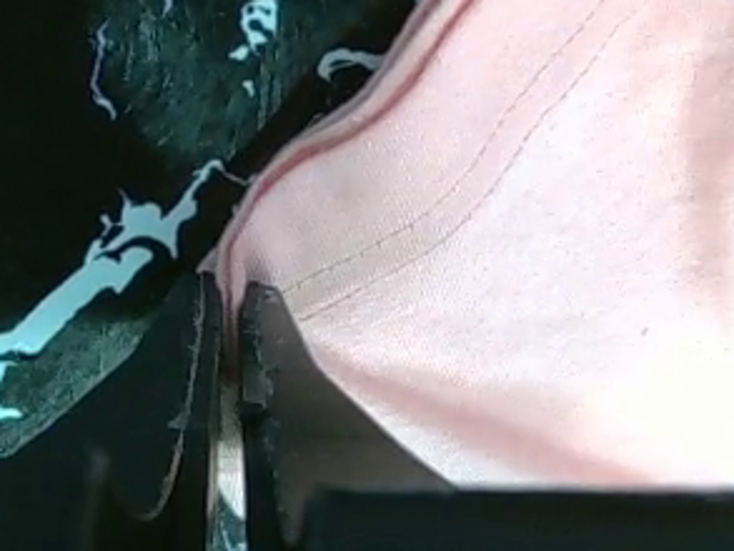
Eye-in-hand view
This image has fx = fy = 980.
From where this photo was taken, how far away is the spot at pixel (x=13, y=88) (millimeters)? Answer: 125 mm
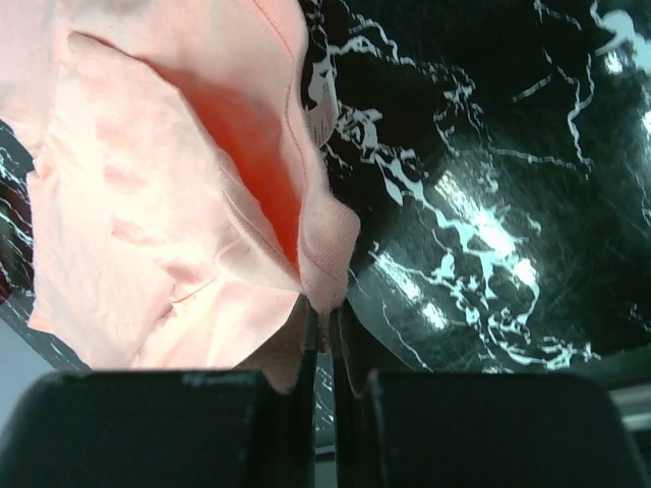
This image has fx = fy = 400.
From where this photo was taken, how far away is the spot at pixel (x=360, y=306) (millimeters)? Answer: 277 mm
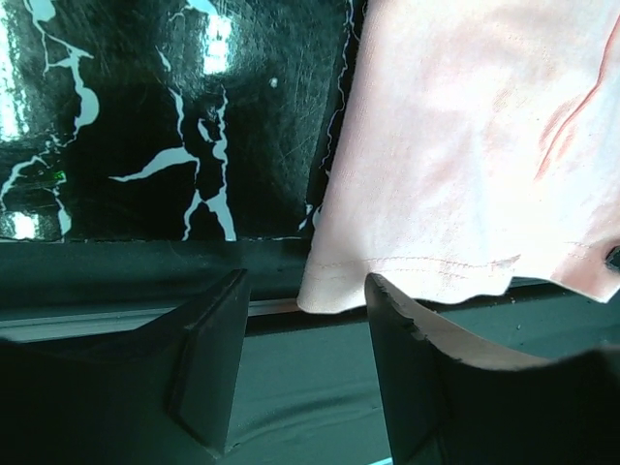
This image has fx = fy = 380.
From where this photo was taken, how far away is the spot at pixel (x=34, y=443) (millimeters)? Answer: 43 mm
